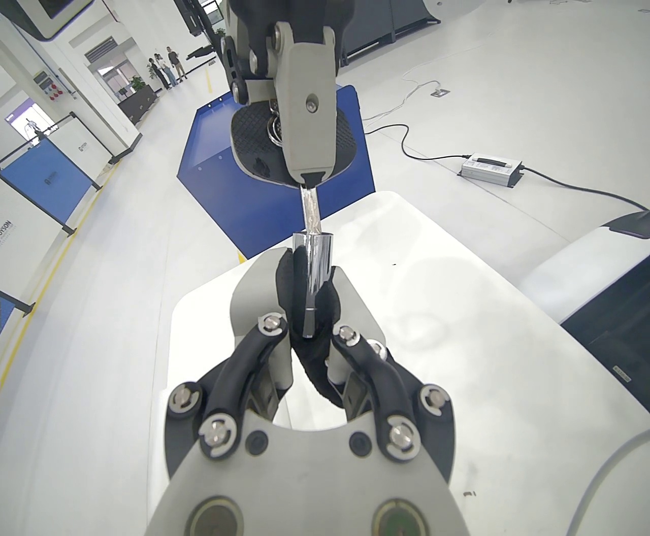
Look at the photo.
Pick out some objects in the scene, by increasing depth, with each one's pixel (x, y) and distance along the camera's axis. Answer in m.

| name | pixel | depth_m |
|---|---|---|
| blue partition panel | [256, 215] | 0.603 |
| silver power adapter | [498, 170] | 1.195 |
| white partition panel | [71, 137] | 4.075 |
| green potted plant | [137, 83] | 5.269 |

